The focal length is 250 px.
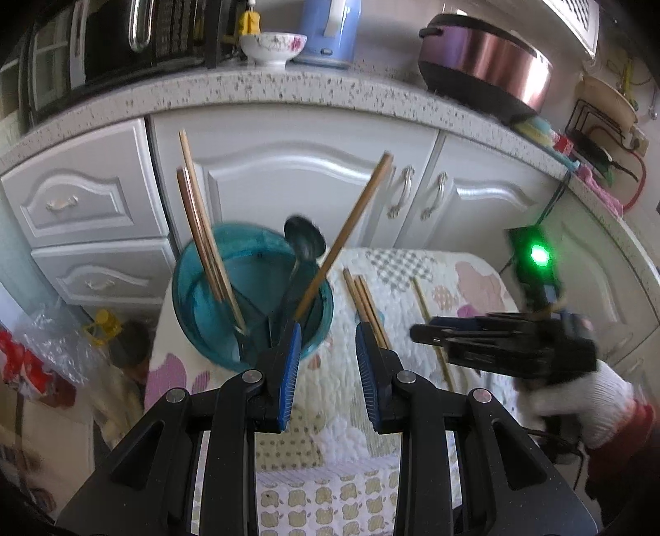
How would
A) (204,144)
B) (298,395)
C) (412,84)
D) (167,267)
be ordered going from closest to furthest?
(298,395)
(204,144)
(167,267)
(412,84)

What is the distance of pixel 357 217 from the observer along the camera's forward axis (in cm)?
18.6

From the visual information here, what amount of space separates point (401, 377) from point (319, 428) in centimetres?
19.7

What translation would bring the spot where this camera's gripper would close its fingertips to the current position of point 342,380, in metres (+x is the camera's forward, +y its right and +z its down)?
(0.135, 0.018, 0.089)

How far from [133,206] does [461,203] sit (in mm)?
604

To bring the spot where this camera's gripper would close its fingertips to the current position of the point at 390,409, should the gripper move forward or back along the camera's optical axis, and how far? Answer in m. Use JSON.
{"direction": "back", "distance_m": 0.061}

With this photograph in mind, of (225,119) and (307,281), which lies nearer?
(307,281)

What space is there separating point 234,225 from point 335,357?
184 mm

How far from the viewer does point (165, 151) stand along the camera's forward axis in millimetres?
288

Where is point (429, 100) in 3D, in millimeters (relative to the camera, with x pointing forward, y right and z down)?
(273, 142, -234)

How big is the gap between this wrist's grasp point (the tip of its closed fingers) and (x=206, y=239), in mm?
121

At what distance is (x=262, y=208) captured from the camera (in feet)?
1.318

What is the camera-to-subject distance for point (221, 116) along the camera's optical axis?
0.883ft

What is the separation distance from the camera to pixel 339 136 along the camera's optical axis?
1.069 feet

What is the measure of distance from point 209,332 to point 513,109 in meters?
0.631

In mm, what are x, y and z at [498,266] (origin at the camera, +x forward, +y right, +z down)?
(638, 515, -11)

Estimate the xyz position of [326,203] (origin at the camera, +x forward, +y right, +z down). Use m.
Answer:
(0.415, 0.001, -0.111)

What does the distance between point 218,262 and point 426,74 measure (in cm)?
62.5

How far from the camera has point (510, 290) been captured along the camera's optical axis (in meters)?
0.646

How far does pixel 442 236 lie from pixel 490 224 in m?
0.135

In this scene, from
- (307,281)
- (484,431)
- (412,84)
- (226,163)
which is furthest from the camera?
(412,84)

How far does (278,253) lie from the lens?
0.223 meters

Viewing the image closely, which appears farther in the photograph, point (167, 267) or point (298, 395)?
point (167, 267)

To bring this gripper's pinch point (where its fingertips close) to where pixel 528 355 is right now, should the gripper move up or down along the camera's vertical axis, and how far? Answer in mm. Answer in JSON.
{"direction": "down", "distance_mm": 20}

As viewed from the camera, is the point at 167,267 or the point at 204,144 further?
the point at 167,267

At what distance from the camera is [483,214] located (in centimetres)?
47.9

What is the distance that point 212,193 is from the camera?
366 mm
